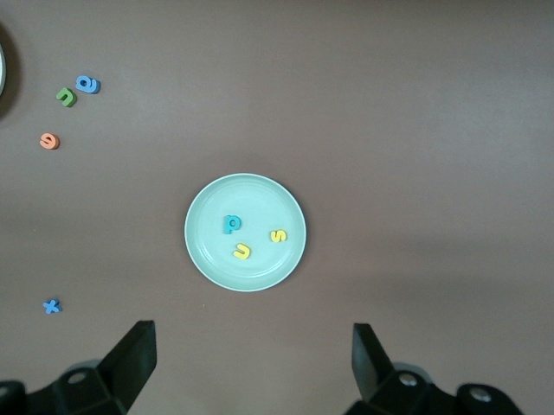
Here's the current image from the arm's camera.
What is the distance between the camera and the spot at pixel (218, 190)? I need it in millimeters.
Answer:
551 millimeters
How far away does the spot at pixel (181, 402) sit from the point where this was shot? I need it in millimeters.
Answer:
629 millimeters
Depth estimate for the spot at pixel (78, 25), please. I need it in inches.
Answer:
20.9 inches
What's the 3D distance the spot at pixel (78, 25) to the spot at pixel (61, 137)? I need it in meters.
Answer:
0.182 meters
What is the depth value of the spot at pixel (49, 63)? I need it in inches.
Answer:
21.4 inches
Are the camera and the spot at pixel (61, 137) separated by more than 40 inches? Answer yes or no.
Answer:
No
